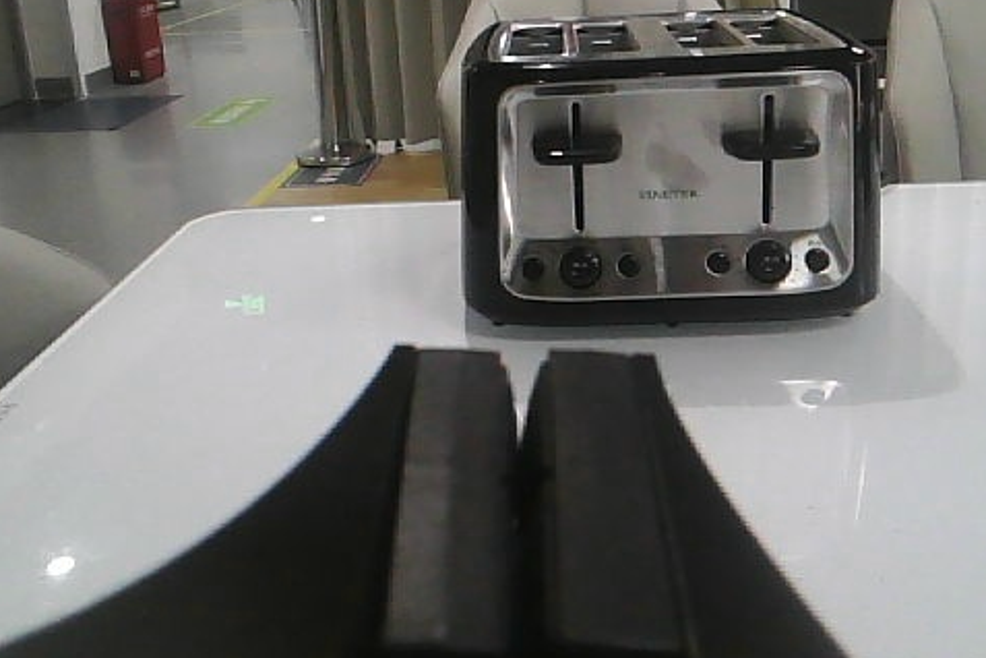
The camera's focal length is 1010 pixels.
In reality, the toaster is 253 millimeters wide.
